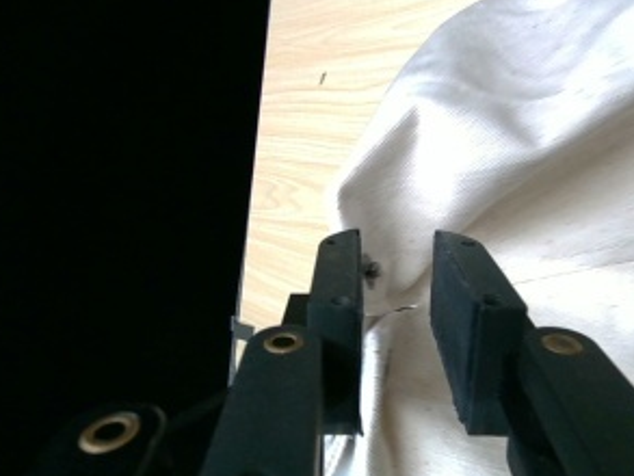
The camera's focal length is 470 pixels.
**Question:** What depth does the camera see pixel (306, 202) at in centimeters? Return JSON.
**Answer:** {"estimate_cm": 52.9}

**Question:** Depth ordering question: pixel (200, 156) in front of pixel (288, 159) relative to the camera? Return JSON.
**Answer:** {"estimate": false}

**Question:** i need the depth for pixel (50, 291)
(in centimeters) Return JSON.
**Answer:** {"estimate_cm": 85.8}

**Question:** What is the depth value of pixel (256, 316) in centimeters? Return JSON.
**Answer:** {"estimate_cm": 60.5}

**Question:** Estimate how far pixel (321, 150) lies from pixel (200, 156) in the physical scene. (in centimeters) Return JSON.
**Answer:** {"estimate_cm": 48.1}

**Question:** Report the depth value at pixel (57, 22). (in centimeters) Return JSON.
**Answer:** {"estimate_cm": 77.7}

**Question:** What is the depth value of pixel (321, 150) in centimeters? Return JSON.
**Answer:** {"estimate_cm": 50.9}

